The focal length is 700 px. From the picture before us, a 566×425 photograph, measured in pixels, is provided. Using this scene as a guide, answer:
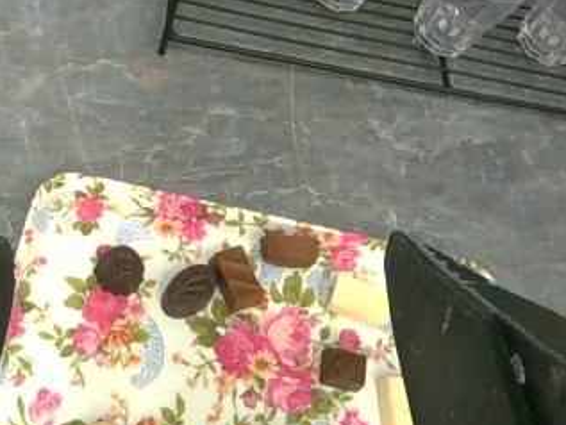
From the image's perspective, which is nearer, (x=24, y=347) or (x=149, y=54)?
(x=24, y=347)

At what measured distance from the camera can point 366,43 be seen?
1.759ft

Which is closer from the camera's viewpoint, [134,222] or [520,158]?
[134,222]

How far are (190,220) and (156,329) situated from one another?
7.1cm

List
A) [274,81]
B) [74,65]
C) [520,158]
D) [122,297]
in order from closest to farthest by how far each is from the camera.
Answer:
1. [122,297]
2. [74,65]
3. [274,81]
4. [520,158]

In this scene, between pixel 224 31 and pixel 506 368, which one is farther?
pixel 224 31

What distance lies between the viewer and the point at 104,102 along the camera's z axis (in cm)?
44.9

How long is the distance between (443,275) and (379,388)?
0.316 metres

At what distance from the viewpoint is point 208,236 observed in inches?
16.88

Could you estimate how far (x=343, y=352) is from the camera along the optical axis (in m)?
0.416

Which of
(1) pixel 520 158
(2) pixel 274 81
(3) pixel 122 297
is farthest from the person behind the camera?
(1) pixel 520 158

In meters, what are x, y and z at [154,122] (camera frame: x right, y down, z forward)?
(-0.085, -0.060, 0.455)

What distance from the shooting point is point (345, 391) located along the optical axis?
41.7cm

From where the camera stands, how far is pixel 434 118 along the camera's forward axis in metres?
0.527

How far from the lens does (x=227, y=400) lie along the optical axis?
393 mm

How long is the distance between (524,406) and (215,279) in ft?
1.072

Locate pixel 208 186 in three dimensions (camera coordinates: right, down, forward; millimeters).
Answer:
(-49, -17, 448)

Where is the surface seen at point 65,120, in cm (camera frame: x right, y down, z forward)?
(-14.0, -5.9, 43.5)

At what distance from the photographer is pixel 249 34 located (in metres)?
0.507

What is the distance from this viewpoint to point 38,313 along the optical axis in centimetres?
37.9

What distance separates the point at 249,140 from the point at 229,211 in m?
0.061

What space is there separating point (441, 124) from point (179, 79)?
0.197 m

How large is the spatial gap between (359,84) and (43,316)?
0.279m
